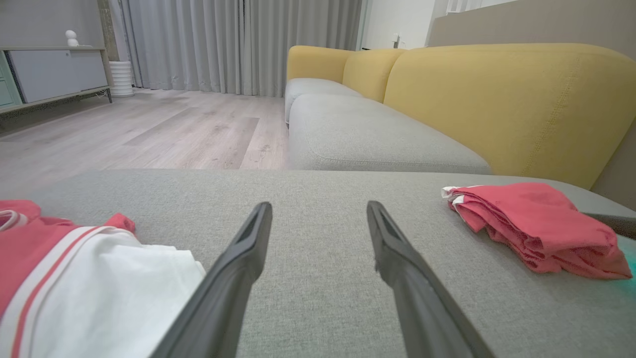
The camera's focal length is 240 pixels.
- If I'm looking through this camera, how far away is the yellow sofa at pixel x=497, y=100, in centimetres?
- 74.3 centimetres
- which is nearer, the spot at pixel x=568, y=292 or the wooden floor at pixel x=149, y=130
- The spot at pixel x=568, y=292
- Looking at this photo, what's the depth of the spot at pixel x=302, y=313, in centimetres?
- 18.2 centimetres
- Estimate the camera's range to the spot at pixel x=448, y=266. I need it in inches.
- 9.2 inches
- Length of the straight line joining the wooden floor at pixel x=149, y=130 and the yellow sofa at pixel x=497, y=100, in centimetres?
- 197.9 centimetres
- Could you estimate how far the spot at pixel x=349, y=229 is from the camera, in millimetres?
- 269 millimetres
